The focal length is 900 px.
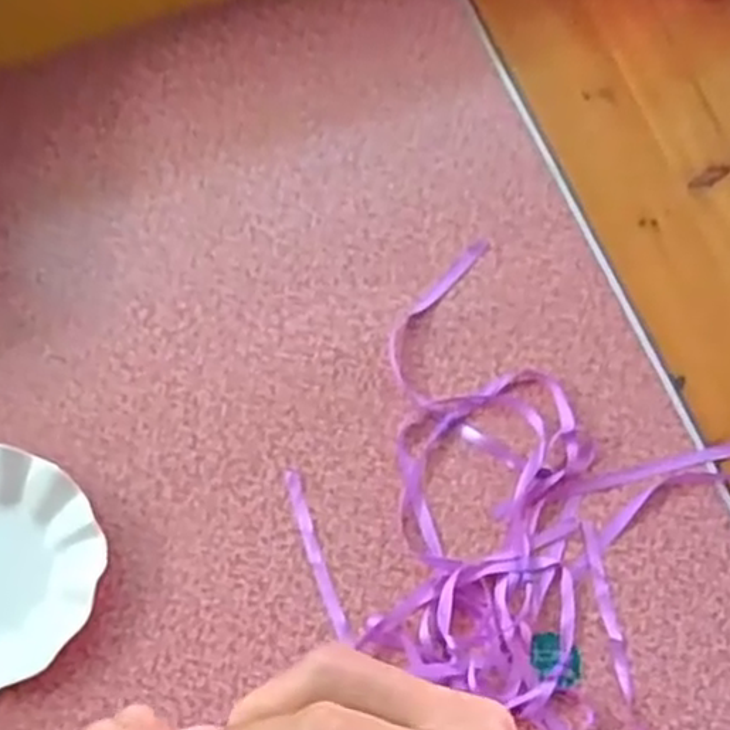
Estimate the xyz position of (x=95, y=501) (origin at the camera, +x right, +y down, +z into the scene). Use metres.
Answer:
(-0.207, 0.107, 0.683)

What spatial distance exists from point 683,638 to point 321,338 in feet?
1.196

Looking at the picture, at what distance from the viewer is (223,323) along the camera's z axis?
0.750 metres

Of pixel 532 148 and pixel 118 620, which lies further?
pixel 532 148

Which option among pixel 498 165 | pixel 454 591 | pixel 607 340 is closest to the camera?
pixel 454 591

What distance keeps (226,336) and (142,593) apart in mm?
218

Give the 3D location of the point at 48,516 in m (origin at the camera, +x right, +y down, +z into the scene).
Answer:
(-0.236, 0.116, 0.663)

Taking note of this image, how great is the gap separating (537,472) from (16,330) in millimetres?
432

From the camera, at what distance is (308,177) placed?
81.1 centimetres

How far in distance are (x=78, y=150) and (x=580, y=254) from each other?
432 millimetres

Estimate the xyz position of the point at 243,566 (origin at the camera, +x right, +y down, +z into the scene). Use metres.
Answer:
(-0.092, 0.152, 0.657)

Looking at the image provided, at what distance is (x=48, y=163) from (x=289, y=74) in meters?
0.221

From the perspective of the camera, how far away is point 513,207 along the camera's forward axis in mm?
793

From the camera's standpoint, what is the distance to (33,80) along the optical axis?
2.794 feet

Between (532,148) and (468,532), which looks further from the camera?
(532,148)

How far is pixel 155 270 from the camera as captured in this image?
2.536ft

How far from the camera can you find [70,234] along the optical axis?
0.787 metres

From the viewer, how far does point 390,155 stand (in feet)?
2.684

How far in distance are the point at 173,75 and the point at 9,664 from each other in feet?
1.721

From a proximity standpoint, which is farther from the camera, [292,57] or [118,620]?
[292,57]

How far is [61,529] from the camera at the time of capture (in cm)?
65.9

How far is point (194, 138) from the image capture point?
0.832m

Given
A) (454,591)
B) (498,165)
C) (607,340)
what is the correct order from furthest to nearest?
(498,165), (607,340), (454,591)
